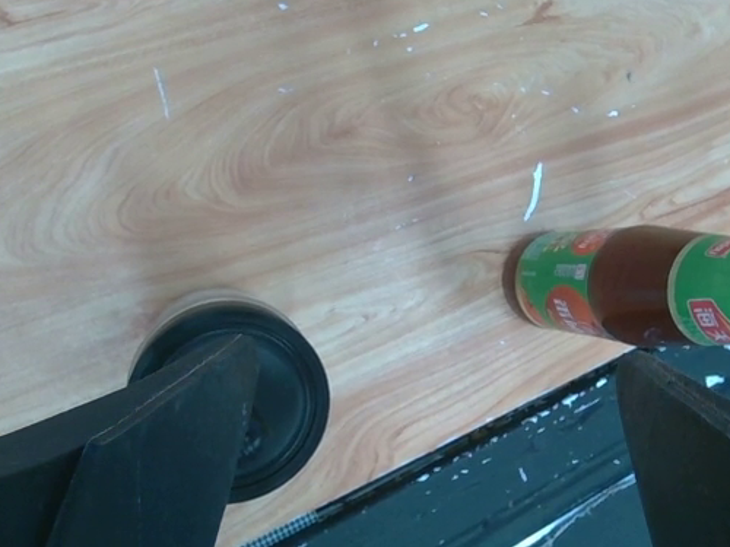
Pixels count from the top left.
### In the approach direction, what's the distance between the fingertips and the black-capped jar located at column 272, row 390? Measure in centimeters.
1.6 centimeters.

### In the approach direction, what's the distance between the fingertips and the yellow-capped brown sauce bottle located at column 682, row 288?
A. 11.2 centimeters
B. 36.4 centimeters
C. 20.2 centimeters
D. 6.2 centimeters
D. 6.2 centimeters

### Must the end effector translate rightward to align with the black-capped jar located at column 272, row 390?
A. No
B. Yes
A. No

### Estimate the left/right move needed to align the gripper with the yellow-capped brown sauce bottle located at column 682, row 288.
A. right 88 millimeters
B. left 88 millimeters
A. right 88 millimeters

